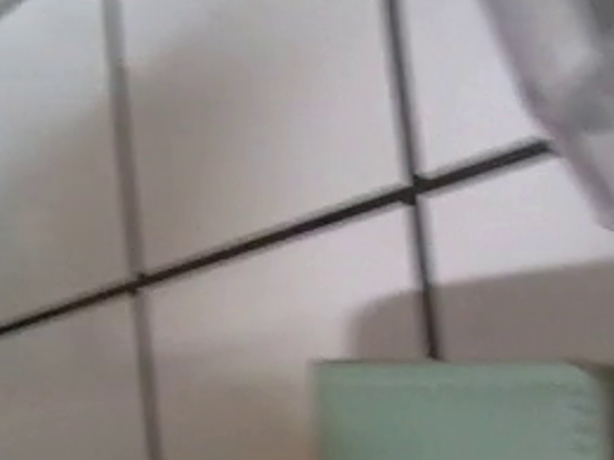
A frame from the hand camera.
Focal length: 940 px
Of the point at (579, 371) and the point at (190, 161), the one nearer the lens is the point at (579, 371).
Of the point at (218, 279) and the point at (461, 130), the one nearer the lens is the point at (461, 130).
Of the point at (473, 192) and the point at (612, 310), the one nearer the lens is the point at (612, 310).
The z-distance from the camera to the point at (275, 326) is 9 inches.
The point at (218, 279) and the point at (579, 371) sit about 5 inches from each other.
